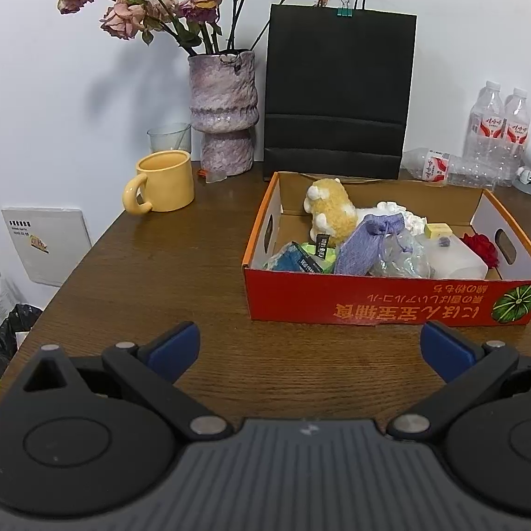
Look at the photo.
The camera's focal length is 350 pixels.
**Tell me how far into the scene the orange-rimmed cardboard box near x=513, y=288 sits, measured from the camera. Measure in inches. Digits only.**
12.2

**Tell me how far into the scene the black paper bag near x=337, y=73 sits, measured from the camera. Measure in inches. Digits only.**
21.4

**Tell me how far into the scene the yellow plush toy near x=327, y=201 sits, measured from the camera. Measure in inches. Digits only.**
17.4

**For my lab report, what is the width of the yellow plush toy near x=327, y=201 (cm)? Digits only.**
5.4

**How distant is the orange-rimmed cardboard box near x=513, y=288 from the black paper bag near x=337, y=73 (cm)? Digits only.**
43.8

